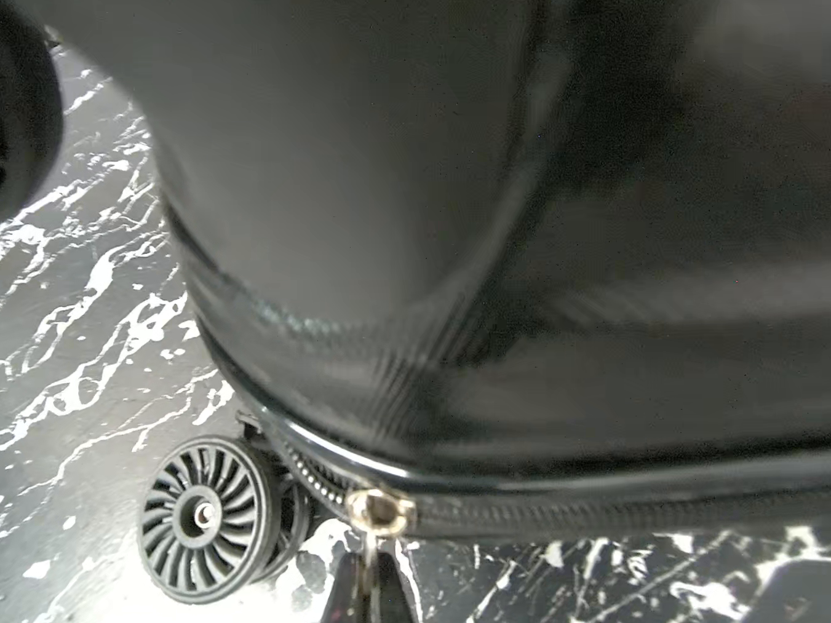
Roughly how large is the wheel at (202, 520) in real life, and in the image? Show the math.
Real size ≈ 5.7 cm
Endpoints: (139, 520), (278, 520)
Size in the image = 278 - 139 = 139 px
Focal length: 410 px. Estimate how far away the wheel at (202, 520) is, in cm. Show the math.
Distance from the camera = focal length * real size / size in the image = 410 * 5.7 / 139 = 16.8 cm
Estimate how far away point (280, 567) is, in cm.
17.1
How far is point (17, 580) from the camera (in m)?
0.182
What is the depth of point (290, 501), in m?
0.176
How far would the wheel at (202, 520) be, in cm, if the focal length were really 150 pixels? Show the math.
Distance from the camera = focal length * real size / size in the image = 150 * 5.7 / 139 = 6.2 cm
